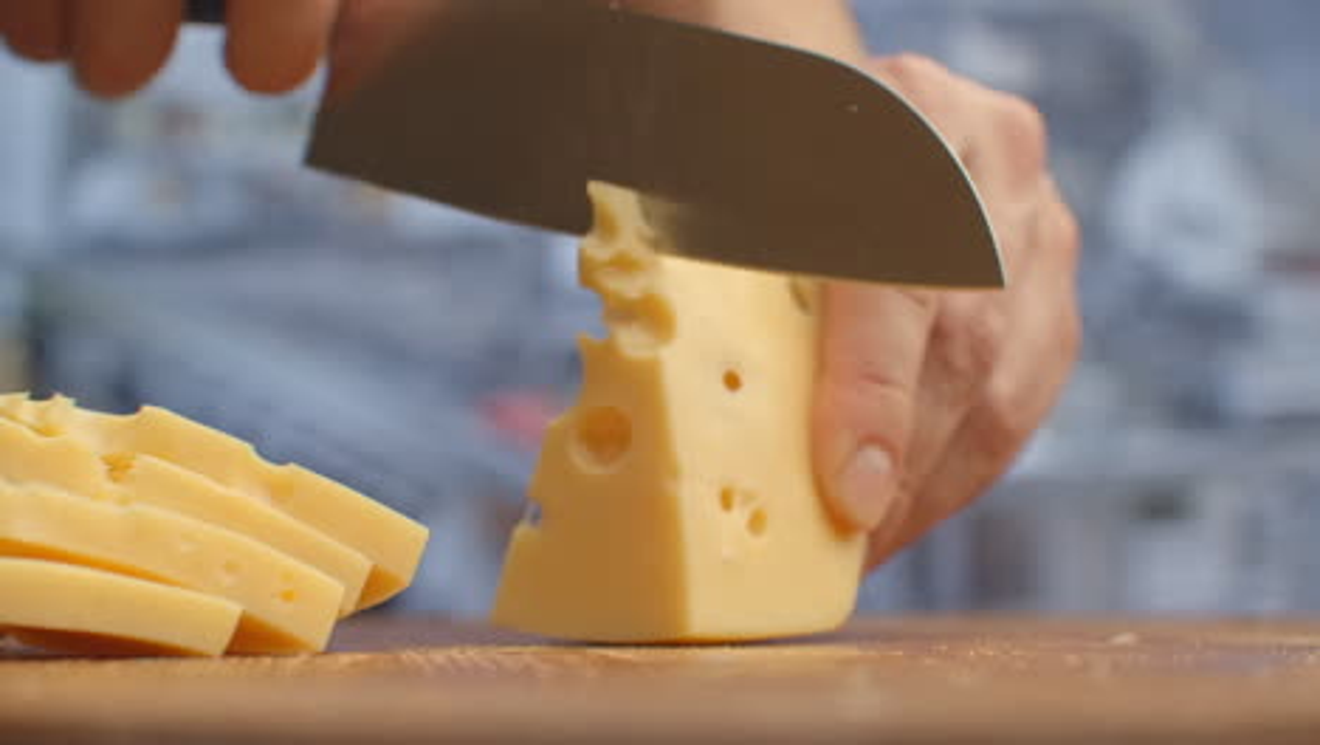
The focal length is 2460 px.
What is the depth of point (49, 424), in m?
0.450
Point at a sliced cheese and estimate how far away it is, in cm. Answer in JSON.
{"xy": [681, 464], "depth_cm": 47.7}
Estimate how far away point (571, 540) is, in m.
0.491
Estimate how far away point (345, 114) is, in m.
0.544
